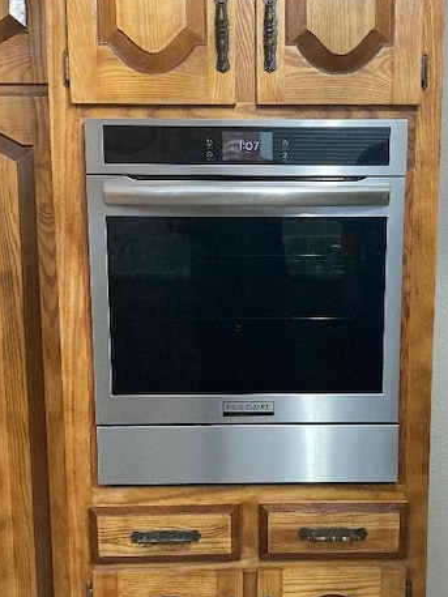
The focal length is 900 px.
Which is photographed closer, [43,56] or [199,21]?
[199,21]

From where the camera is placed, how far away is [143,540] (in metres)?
1.91

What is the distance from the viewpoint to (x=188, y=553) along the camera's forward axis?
1914mm

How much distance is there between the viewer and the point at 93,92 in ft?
5.85

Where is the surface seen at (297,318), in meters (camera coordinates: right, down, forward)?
(0.15, 0.04, 1.85)

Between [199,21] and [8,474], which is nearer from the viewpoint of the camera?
[199,21]

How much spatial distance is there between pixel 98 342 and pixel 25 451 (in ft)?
1.75

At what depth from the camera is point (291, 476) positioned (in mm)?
1892

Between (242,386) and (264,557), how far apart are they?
0.38 metres

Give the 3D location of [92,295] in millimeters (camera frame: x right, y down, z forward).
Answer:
(-268, -4, 1852)

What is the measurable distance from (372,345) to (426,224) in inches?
10.8

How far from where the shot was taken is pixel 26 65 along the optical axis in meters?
2.11

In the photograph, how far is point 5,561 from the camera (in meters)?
2.28

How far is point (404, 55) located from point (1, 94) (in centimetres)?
94

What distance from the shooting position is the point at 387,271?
5.98ft

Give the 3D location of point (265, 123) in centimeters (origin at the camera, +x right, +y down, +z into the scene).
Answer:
(8, -34, 178)

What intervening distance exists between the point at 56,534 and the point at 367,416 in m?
0.89

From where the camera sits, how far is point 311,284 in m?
1.84

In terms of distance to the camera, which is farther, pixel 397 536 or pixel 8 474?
pixel 8 474

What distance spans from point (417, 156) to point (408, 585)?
92 cm

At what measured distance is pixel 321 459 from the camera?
74.2 inches
